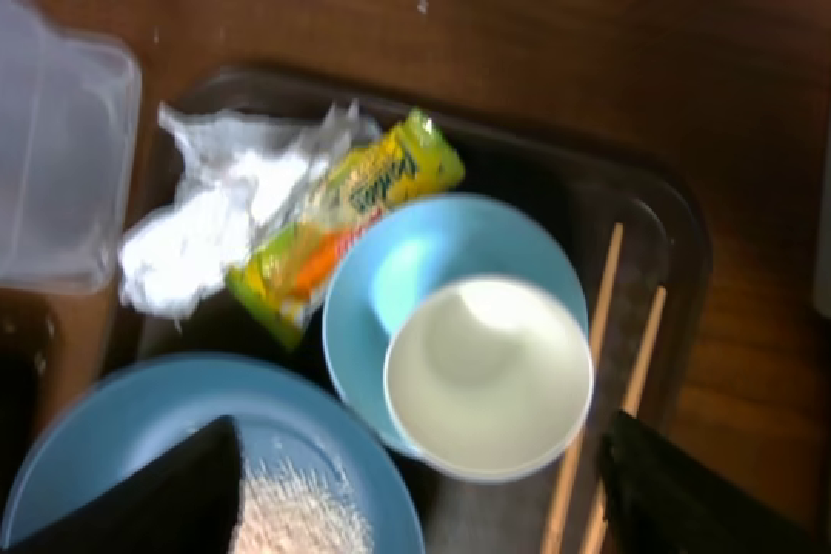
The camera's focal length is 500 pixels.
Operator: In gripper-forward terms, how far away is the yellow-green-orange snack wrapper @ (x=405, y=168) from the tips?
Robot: approximately 19.0cm
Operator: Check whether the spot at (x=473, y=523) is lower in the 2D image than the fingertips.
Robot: yes
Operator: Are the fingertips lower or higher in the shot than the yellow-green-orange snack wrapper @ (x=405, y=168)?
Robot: lower
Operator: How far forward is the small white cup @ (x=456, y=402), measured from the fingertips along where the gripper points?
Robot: approximately 9.5cm
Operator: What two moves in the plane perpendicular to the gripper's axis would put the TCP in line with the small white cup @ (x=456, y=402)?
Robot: right by 1.8cm and down by 6.3cm
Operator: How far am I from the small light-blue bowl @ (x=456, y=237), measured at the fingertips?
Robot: approximately 15.1cm
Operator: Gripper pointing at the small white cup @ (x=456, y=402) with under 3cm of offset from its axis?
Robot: no
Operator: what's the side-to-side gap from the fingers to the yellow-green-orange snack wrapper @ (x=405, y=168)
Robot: left by 0.5cm
